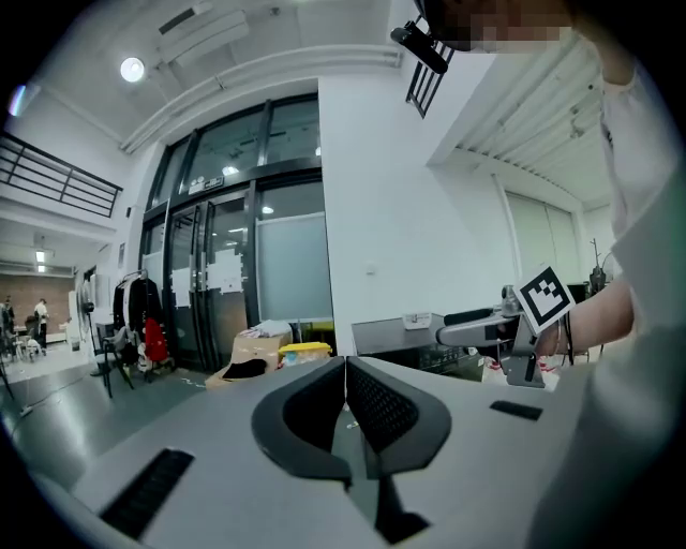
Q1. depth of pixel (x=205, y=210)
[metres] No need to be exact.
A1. It's about 1.80 metres away.

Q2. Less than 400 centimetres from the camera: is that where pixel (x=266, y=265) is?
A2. Yes.

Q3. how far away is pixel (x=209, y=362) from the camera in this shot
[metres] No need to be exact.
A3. It's 1.71 metres away.

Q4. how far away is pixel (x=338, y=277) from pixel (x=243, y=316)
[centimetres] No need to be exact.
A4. Around 130 centimetres.

